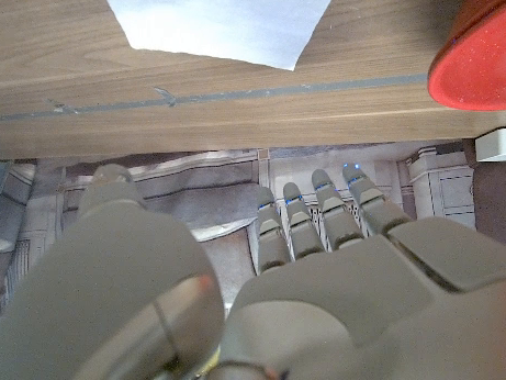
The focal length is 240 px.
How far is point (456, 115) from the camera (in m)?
0.39
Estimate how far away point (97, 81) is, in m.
0.28
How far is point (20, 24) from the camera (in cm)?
19.7
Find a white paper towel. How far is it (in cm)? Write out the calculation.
Position in the image: (249, 23)
Endpoints: (122, 27), (314, 27)
Apparent size = 314 - 122 = 192 px
Actual size ≈ 15.1 cm
Distance = focal length × actual size / apparent size = 240 × 15.1 / 192 = 18.9 cm
